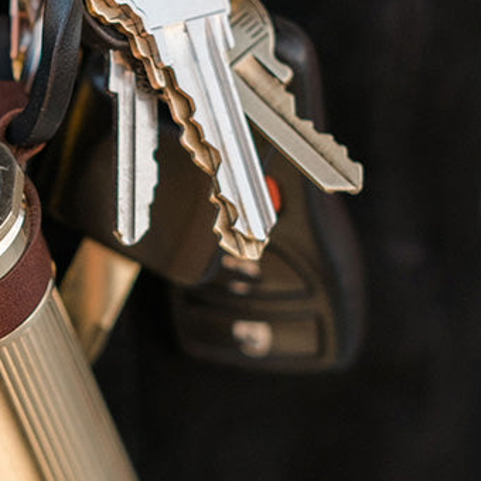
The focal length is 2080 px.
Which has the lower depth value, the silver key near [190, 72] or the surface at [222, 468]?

silver key near [190, 72]

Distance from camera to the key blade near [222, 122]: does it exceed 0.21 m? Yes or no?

Yes

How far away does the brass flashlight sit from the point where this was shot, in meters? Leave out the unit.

0.330

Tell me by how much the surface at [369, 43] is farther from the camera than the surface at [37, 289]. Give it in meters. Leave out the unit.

0.067

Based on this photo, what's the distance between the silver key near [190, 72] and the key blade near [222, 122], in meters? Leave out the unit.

0.009

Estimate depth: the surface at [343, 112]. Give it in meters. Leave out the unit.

0.394

